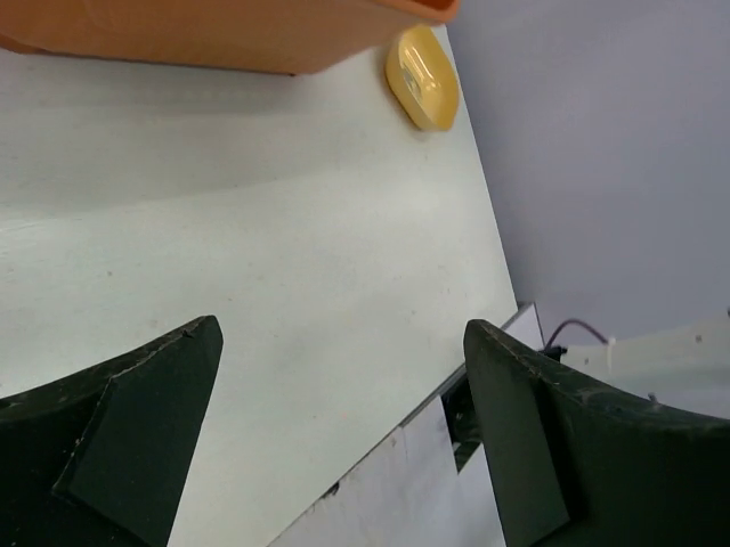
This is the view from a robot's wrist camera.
**how far apart the spot at pixel 445,154 and the spot at pixel 521,392
I need it in inches. Format: JSON**
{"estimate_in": 25.4}

**depth check: the spot at pixel 248,213 vs the spot at pixel 445,154, which is farther
Format: JSON**
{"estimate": "spot at pixel 445,154"}

**camera to the spot at pixel 243,352 distance pls
I need it in inches. Format: JSON**
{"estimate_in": 14.6}

**the depth at the spot at pixel 285,313 in inches? Format: JSON**
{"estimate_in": 16.2}

